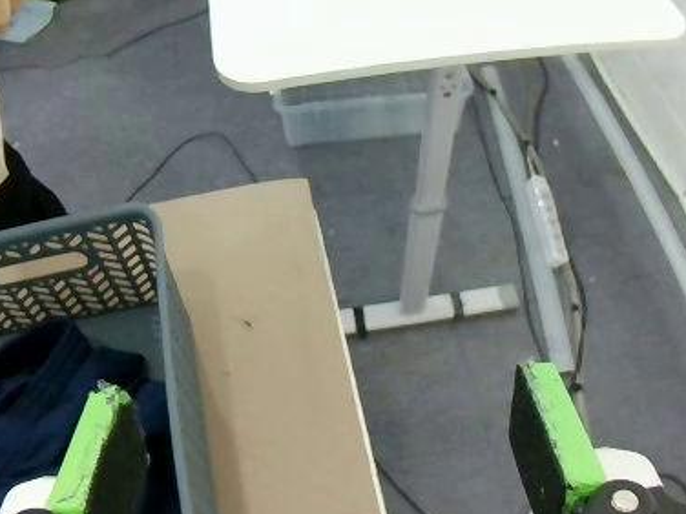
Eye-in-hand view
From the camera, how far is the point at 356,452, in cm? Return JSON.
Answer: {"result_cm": 48}
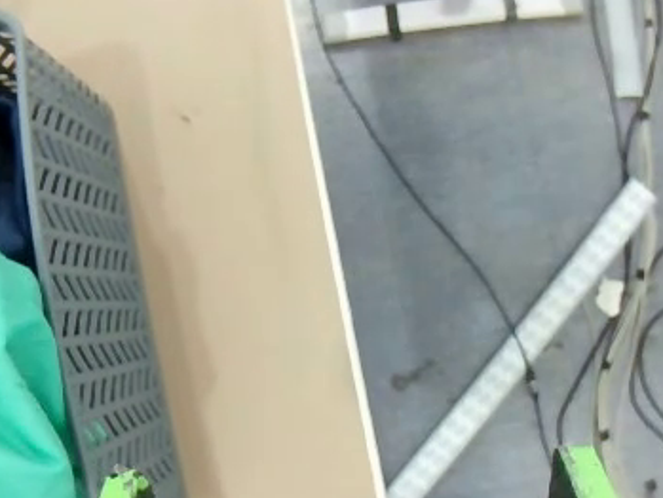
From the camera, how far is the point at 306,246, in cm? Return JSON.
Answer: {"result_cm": 40}
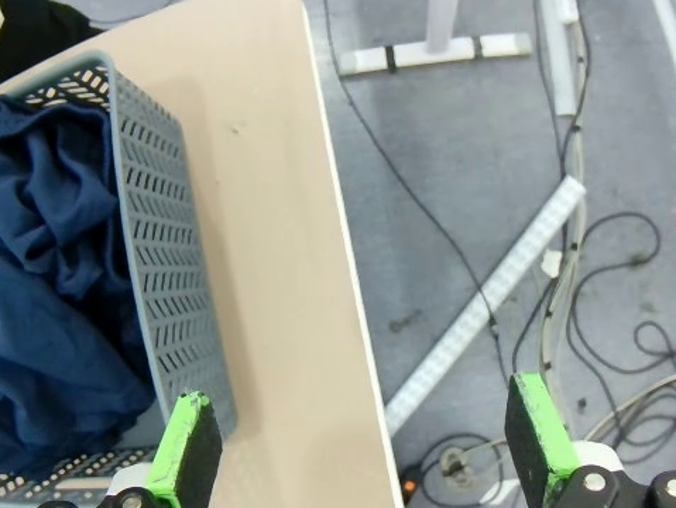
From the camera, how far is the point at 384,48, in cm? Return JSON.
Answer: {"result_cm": 126}
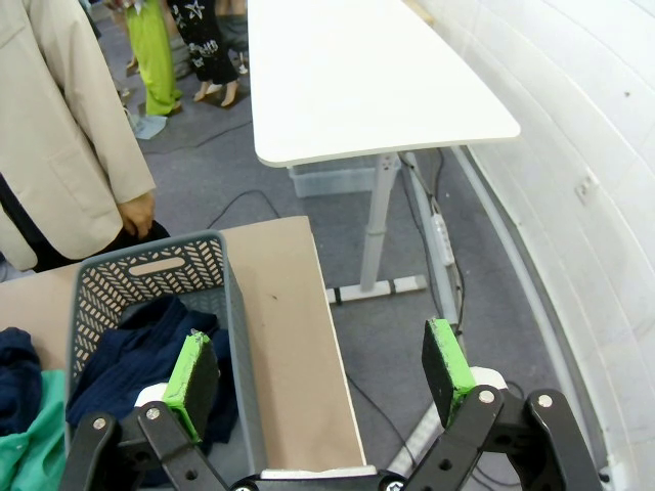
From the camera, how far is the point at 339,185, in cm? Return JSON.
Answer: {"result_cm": 178}
